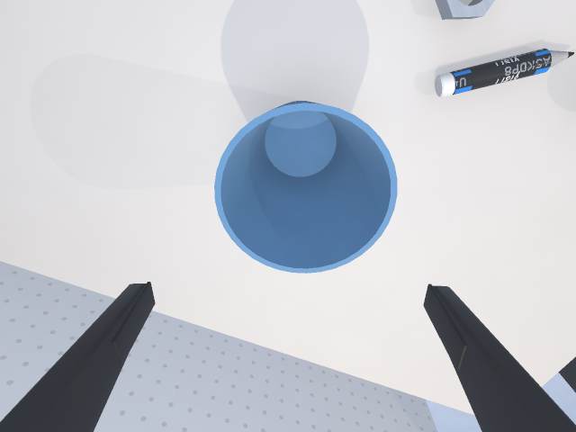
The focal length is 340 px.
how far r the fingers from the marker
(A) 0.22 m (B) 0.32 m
(A)
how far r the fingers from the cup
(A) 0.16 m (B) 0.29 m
(A)
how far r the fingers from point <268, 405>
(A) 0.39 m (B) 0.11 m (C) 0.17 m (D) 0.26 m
(A)
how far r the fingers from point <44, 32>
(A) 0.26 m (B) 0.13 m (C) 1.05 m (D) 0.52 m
(A)
